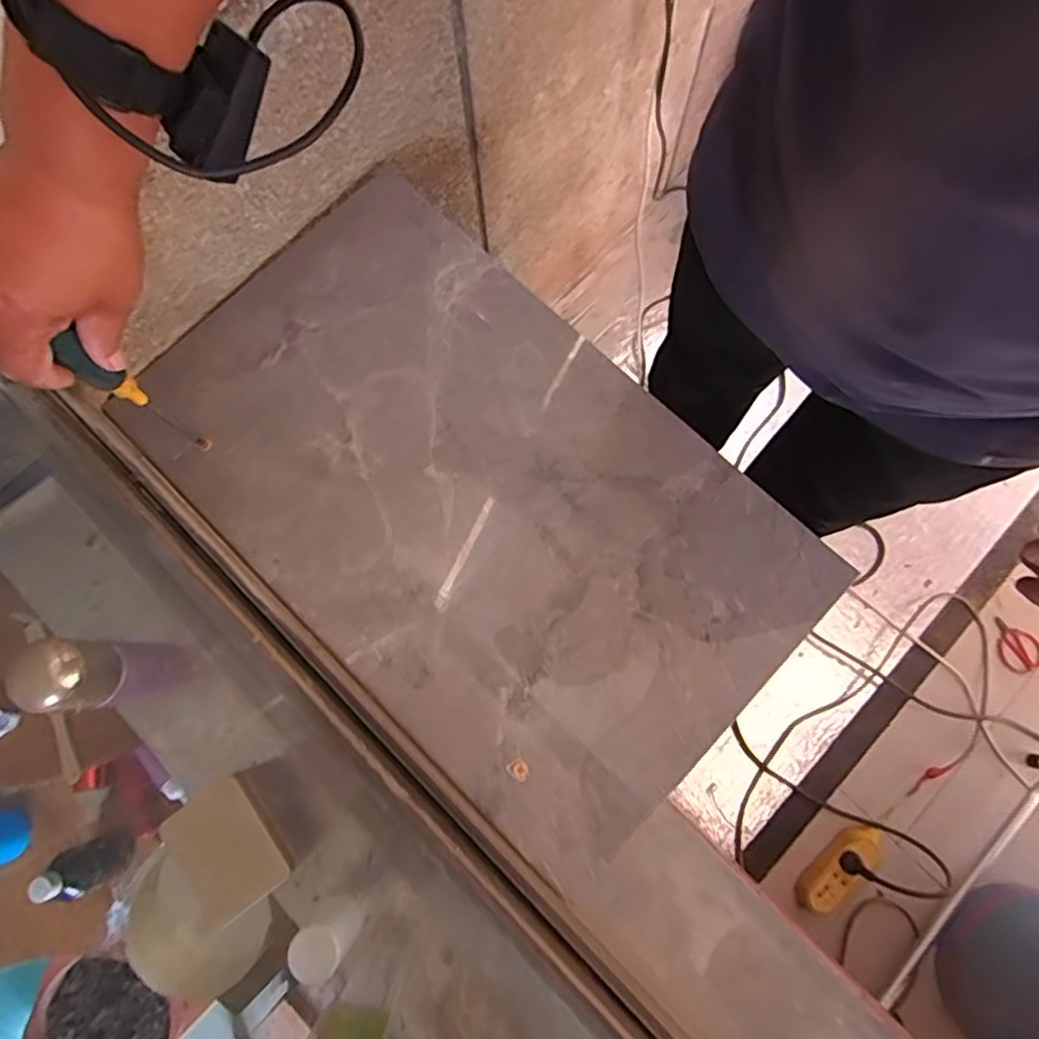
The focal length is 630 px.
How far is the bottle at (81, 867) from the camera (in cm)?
75.3
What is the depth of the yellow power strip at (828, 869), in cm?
104.6
